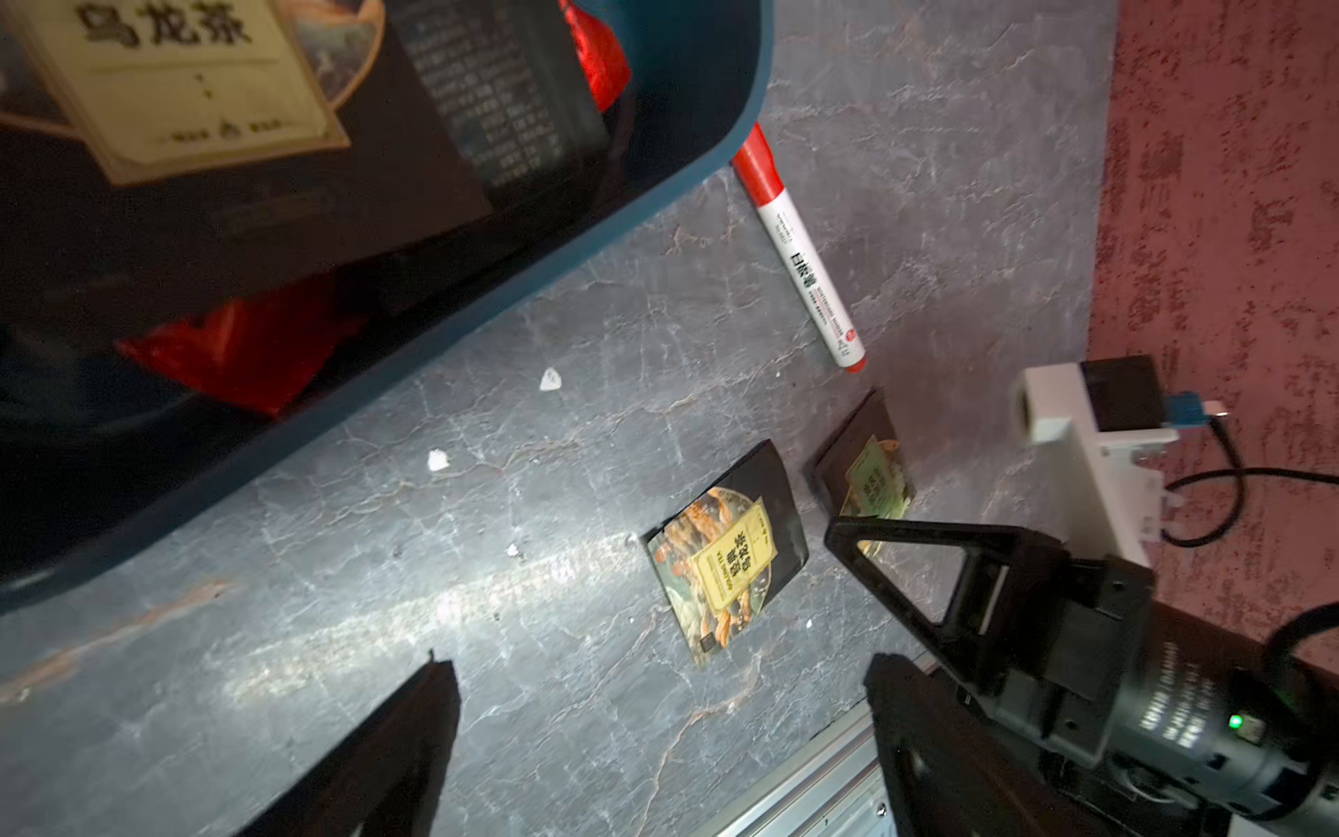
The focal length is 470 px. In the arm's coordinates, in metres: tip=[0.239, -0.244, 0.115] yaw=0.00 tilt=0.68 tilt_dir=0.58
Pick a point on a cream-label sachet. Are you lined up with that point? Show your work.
Cream-label sachet: at (181, 81)
Going straight down, the gripper lands at: (512, 527)
Error right in the picture: about -0.069 m
Error up in the picture: about 0.103 m
Picture right, in the arm's axes = (cos(yaw), sin(yaw)) = (cos(0.00), sin(0.00)) = (1.000, 0.000)
Picture up, in the arm's axes = (-sin(yaw), cos(yaw)) = (0.000, 1.000)
Move = error right * picture right + error up * picture up = -0.069 * (1.000, 0.000) + 0.103 * (0.000, 1.000) = (-0.069, 0.103) m
Goal = tip + move = (0.239, -0.244) + (-0.069, 0.103) = (0.170, -0.141) m
Distance to move = sqrt((-0.069)^2 + 0.103^2) = 0.124 m
Lined up (within 0.02 m)? 0.124 >= 0.02, so no
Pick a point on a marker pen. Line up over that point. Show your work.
Marker pen: at (805, 254)
Going straight down, the gripper lands at: (512, 527)
Error right in the picture: about 0.143 m
Error up in the picture: about 0.107 m
Picture right, in the arm's axes = (cos(yaw), sin(yaw)) = (cos(0.00), sin(0.00)) = (1.000, 0.000)
Picture up, in the arm's axes = (-sin(yaw), cos(yaw)) = (0.000, 1.000)
Move = error right * picture right + error up * picture up = 0.143 * (1.000, 0.000) + 0.107 * (0.000, 1.000) = (0.143, 0.107) m
Goal = tip + move = (0.239, -0.244) + (0.143, 0.107) = (0.382, -0.137) m
Distance to move = sqrt(0.143^2 + 0.107^2) = 0.179 m
Already lined up (within 0.02 m)? 0.179 >= 0.02, so no
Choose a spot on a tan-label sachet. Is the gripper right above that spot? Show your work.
Tan-label sachet: at (727, 566)
Going straight down, the gripper lands at: (512, 527)
Error right in the picture: about 0.106 m
Error up in the picture: about -0.039 m
Picture right, in the arm's axes = (cos(yaw), sin(yaw)) = (cos(0.00), sin(0.00)) = (1.000, 0.000)
Picture up, in the arm's axes = (-sin(yaw), cos(yaw)) = (0.000, 1.000)
Move = error right * picture right + error up * picture up = 0.106 * (1.000, 0.000) + (-0.039) * (0.000, 1.000) = (0.106, -0.039) m
Goal = tip + move = (0.239, -0.244) + (0.106, -0.039) = (0.345, -0.283) m
Distance to move = sqrt(0.106^2 + (-0.039)^2) = 0.113 m
Lined up (within 0.02 m)? 0.113 >= 0.02, so no
